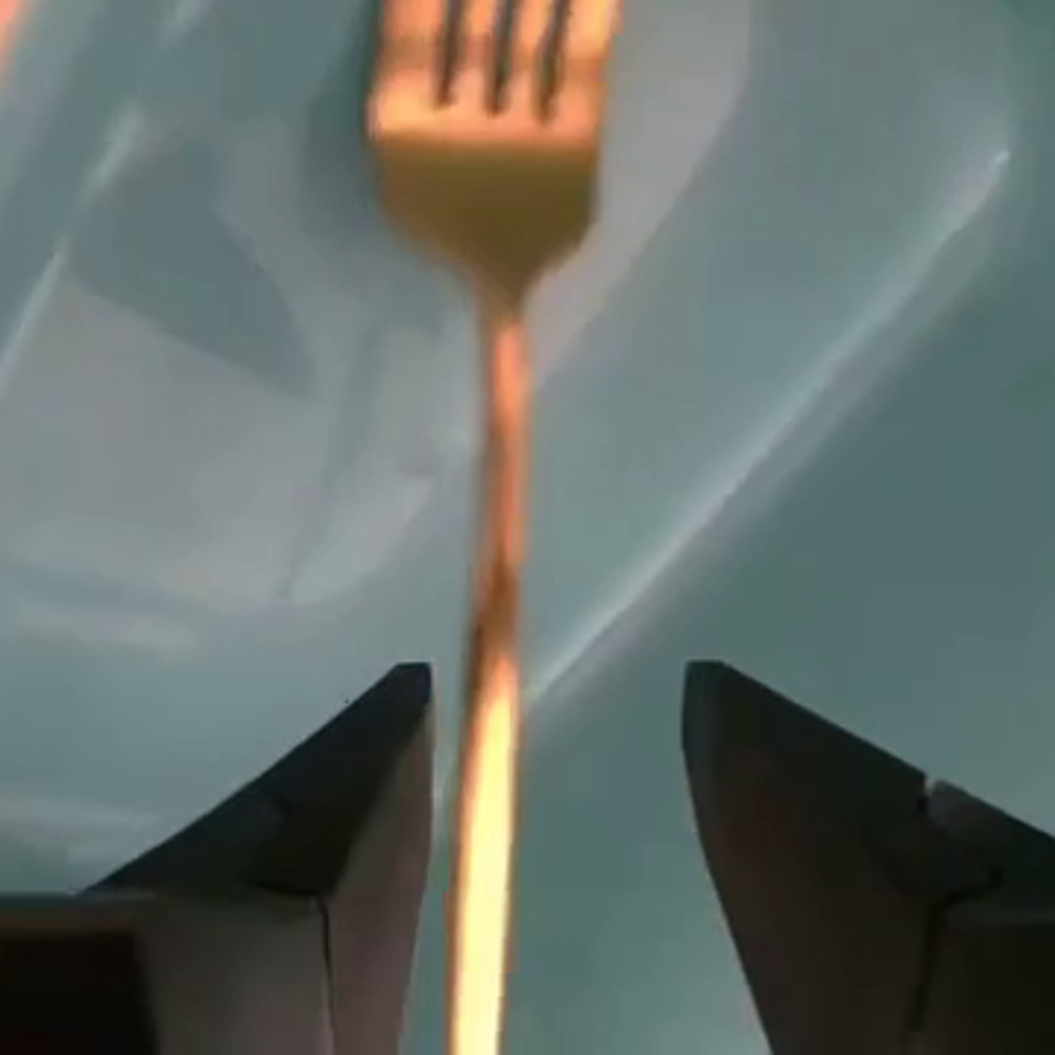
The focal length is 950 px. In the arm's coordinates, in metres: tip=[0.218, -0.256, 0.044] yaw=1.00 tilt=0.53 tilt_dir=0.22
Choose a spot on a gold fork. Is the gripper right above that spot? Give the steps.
Gold fork: pixel (490, 353)
Going straight down, the gripper lands at: (440, 476)
Offset right in the picture ≈ 0.006 m
Offset up in the picture ≈ 0.022 m
Picture right, in the arm's axes = (cos(yaw), sin(yaw)) = (cos(1.00), sin(1.00)) = (0.540, 0.841)
Picture up, in the arm's axes = (-sin(yaw), cos(yaw)) = (-0.841, 0.540)
Move = offset right × picture right + offset up × picture up = 0.006 × (0.540, 0.841) + 0.022 × (-0.841, 0.540) = (-0.015, 0.017) m
New position = tip + move = (0.218, -0.256) + (-0.015, 0.017) = (0.203, -0.239) m
Distance to move = √((-0.015)² + 0.017²) = 0.023 m
Lined up (within 0.02 m)? 0.023 ≥ 0.02, so no
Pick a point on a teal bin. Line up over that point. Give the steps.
Teal bin: pixel (959, 441)
Going straight down, the gripper lands at: (440, 476)
Offset right in the picture ≈ 0.069 m
Offset up in the picture ≈ 0.006 m
Picture right, in the arm's axes = (cos(yaw), sin(yaw)) = (cos(1.00), sin(1.00)) = (0.540, 0.841)
Picture up, in the arm's axes = (-sin(yaw), cos(yaw)) = (-0.841, 0.540)
Move = offset right × picture right + offset up × picture up = 0.069 × (0.540, 0.841) + 0.006 × (-0.841, 0.540) = (0.032, 0.061) m
New position = tip + move = (0.218, -0.256) + (0.032, 0.061) = (0.250, -0.195) m
Distance to move = √(0.032² + 0.061²) = 0.069 m
Lined up before the move (within 0.02 m)? 0.069 ≥ 0.02, so no
